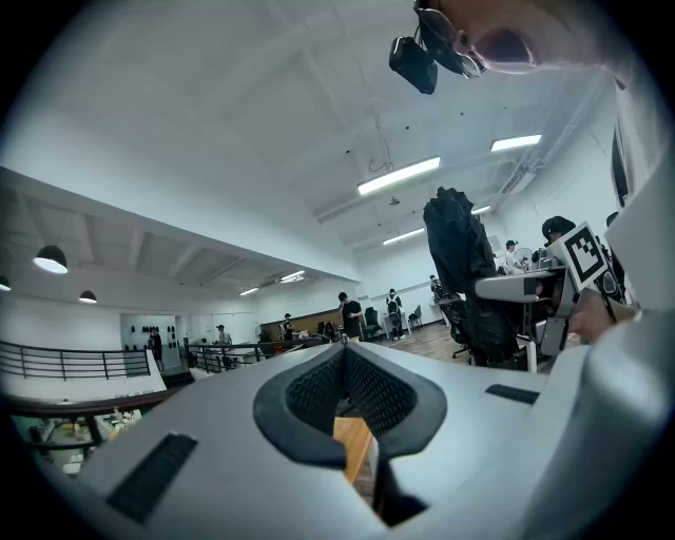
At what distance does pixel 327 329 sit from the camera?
2.975m

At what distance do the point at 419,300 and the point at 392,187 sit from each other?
3.630 m

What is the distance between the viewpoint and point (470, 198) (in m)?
3.683

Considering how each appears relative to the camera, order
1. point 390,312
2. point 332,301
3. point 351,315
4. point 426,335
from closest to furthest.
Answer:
1. point 351,315
2. point 426,335
3. point 390,312
4. point 332,301

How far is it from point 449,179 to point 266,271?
6228 mm

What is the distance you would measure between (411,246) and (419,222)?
868mm

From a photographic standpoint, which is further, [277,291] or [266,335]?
[277,291]

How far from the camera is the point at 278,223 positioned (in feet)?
7.089

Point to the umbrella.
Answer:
[463, 253]

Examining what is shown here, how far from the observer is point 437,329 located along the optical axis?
3885mm

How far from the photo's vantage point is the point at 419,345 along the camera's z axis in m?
3.259

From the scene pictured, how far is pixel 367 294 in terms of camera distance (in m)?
5.360

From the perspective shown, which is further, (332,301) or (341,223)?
(332,301)

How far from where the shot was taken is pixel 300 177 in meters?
2.461

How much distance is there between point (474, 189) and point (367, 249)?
3801 mm

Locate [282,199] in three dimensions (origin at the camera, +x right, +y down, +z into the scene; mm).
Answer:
(-878, -1087, 2376)

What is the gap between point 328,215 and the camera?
3382 mm

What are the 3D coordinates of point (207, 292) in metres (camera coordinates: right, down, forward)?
(-4.813, 0.956, 4.922)
